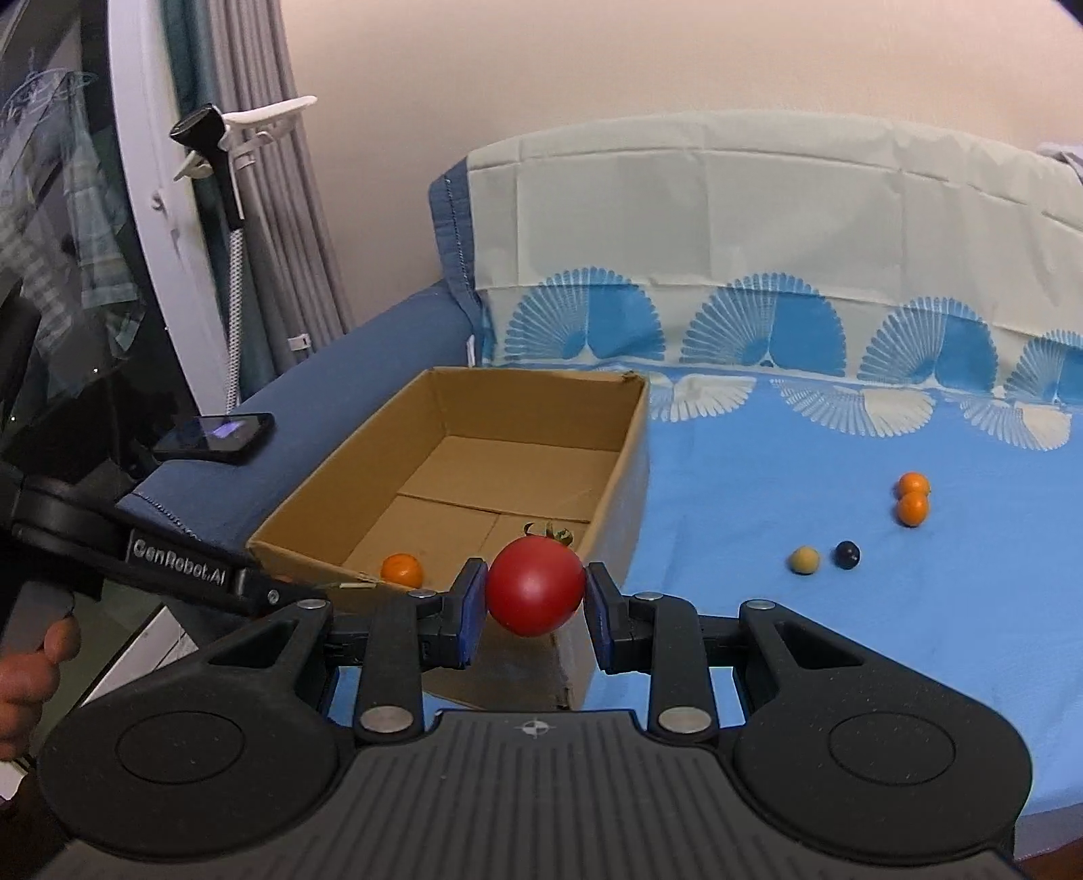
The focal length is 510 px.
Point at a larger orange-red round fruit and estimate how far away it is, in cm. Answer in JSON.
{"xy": [400, 569], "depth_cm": 43.6}
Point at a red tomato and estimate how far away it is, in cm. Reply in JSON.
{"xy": [535, 585], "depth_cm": 12.6}
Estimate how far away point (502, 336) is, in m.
0.843
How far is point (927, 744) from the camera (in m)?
0.041
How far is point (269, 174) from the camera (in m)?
0.876
